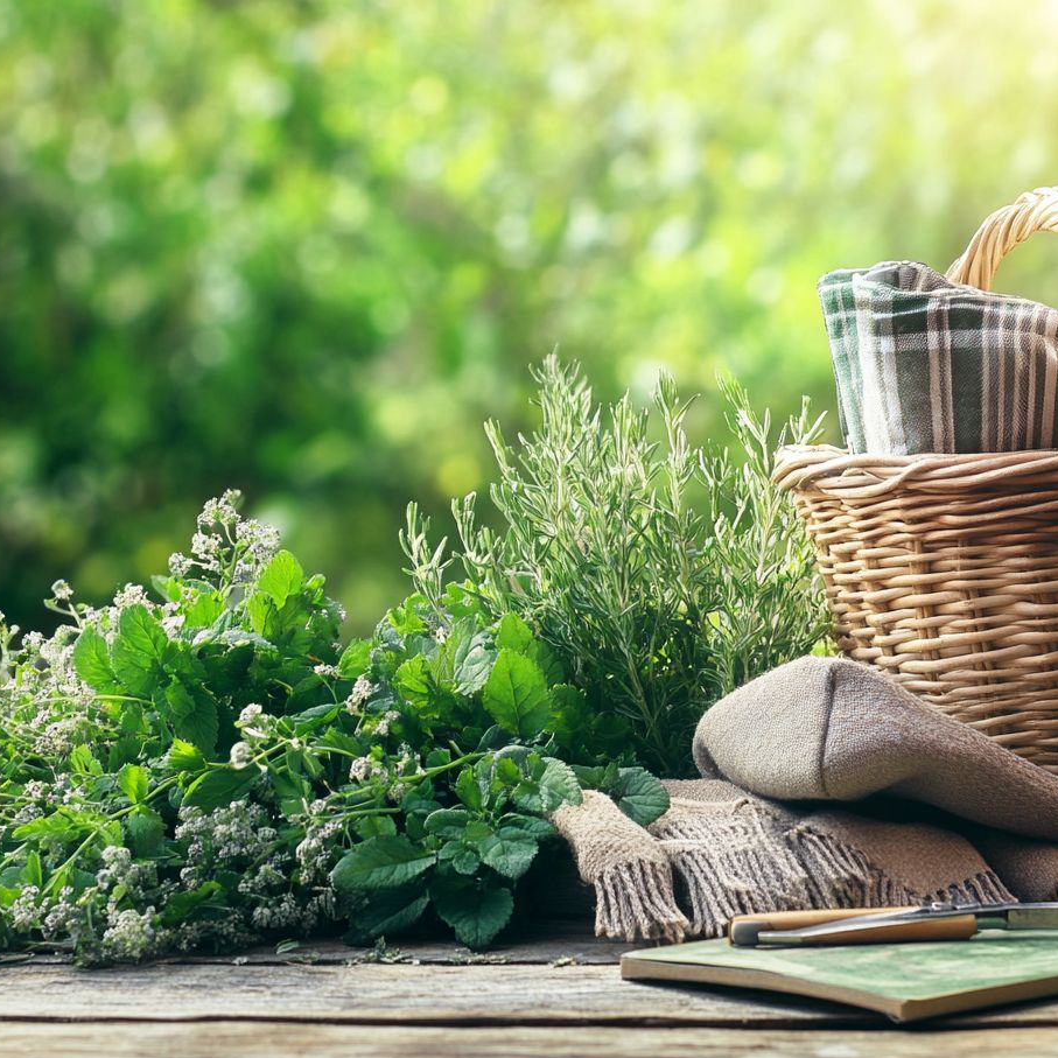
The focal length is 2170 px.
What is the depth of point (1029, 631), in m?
1.14
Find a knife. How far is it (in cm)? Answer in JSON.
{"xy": [933, 922], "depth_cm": 98.4}
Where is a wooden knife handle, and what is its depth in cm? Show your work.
Pixel: (881, 934)
Edge pixels: (729, 926), (973, 926)
Size in the image = 973 - 729 = 244 px
Actual size ≈ 11.0 cm
Depth = focal length · actual size / size in the image = 2170 · 11.0 / 244 = 97.8 cm
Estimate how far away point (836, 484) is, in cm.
118.1
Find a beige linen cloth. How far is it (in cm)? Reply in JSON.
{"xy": [849, 817], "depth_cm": 109.0}
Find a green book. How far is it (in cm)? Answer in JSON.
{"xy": [910, 968], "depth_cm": 93.3}
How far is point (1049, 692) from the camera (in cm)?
114.2
